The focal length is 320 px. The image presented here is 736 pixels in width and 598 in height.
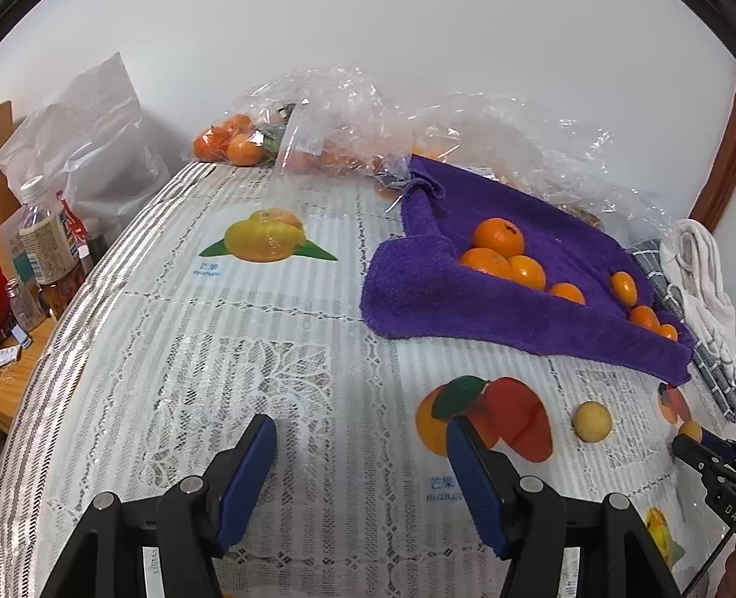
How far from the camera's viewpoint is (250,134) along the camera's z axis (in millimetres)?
282

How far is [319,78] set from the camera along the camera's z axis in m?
0.28

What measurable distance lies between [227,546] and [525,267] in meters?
0.22

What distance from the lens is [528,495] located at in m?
0.06

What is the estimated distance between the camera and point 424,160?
0.32 meters

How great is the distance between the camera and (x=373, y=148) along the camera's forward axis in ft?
0.97

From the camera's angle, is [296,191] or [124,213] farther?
[124,213]

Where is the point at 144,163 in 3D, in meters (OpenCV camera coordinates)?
(-0.284, -0.185, 0.319)

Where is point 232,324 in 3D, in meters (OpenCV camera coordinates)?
(-0.067, 0.011, 0.151)

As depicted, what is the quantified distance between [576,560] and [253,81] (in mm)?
553

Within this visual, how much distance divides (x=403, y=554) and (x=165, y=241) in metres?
0.22

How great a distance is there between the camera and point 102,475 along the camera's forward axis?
0.08m

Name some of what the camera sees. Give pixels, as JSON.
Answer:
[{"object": "clear bags", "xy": [313, 125]}]

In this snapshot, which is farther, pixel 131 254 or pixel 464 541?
pixel 131 254

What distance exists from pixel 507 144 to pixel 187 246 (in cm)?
40.2

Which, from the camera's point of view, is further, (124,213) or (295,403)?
(124,213)

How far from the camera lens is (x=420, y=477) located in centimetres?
11.6

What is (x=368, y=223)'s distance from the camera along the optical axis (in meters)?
0.25
